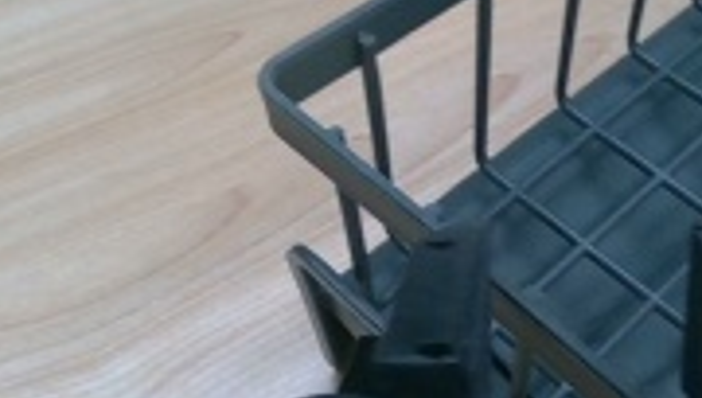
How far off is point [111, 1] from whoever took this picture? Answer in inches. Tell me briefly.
Point [111, 1] sits about 12.0 inches away.

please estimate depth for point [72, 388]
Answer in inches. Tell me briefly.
Point [72, 388] sits about 8.8 inches away.

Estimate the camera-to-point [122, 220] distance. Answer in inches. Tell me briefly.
9.9 inches.

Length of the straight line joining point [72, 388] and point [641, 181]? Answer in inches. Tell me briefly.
I'd say 6.1 inches.

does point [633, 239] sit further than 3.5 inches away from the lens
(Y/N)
Y.

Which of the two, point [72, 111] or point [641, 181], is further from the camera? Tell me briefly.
Point [72, 111] sits farther back.

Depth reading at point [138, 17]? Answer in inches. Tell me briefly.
I'd say 11.8 inches.

